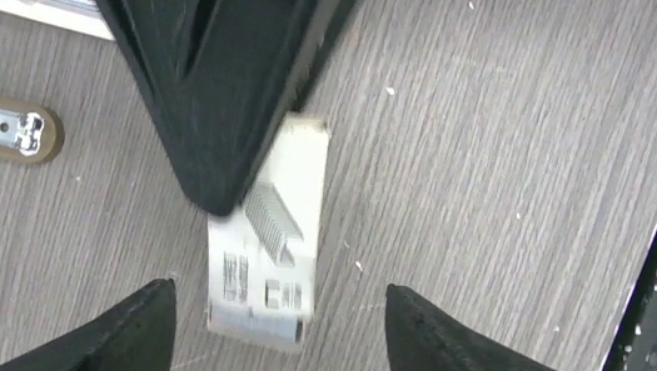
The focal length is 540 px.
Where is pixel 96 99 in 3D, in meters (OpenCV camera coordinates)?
(-0.105, -0.039, 0.242)

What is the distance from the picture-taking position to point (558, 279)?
0.794 ft

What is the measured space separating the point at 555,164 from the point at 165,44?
18.4 centimetres

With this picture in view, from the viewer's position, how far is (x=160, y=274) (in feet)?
0.790

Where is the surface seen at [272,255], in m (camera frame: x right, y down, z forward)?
(-0.015, 0.019, 0.143)

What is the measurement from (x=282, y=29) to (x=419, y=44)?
0.471ft

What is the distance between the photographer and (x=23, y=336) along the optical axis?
0.787 ft

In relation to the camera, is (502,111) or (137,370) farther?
(502,111)

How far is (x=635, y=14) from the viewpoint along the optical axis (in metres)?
0.244

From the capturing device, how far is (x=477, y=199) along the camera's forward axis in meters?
0.242

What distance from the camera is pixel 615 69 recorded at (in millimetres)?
243

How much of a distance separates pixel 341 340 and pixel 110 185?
12.7cm

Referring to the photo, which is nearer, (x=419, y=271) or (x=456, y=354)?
(x=456, y=354)

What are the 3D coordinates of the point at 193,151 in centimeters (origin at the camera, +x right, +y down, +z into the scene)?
(-3.2, -0.8, 12.7)

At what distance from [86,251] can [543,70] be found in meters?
0.219

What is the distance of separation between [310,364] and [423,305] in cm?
13.6

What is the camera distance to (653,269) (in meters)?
0.242

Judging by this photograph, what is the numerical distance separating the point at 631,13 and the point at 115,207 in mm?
240

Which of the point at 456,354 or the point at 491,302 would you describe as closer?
the point at 456,354

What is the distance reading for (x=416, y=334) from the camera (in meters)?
0.112

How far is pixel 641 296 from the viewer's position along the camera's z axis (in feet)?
0.795
